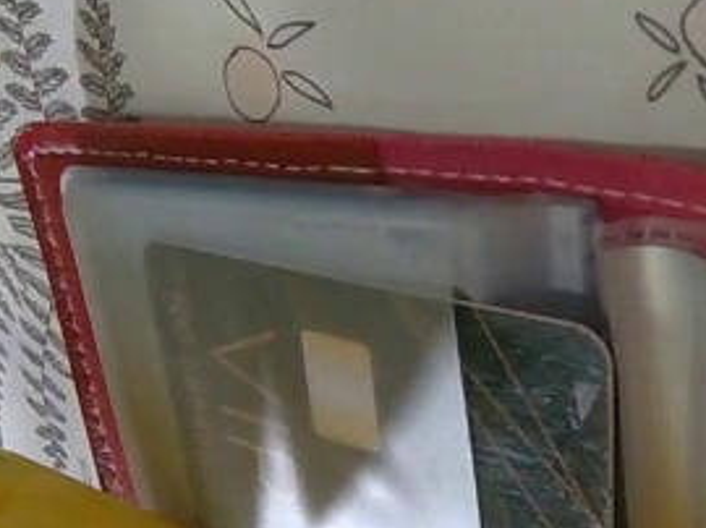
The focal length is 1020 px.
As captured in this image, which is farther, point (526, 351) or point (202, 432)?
point (202, 432)

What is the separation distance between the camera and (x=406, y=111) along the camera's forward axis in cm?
9.5

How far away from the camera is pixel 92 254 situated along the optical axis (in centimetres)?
12.0

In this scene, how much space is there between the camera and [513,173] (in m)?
0.084

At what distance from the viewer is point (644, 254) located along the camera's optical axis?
73mm

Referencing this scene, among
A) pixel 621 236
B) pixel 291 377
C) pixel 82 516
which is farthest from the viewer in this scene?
pixel 82 516

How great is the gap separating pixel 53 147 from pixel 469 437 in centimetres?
7.1

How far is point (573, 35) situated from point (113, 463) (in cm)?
9.3

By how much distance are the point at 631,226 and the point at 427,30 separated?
0.027 m

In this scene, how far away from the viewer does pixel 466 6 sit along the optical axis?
8.7cm

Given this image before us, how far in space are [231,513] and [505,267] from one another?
52 mm

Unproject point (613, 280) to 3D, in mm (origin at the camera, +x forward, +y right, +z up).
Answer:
(75, 20, -1)

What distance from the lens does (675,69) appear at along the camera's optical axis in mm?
74

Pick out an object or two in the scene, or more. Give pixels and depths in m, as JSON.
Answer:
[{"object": "dark card", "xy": [539, 518], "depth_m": 0.082}]

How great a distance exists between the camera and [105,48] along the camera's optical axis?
0.414 feet

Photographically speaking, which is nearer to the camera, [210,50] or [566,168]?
[566,168]

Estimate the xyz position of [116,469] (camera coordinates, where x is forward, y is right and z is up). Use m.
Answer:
(0.143, -0.032, -0.028)

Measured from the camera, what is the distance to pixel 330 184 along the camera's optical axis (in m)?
0.097
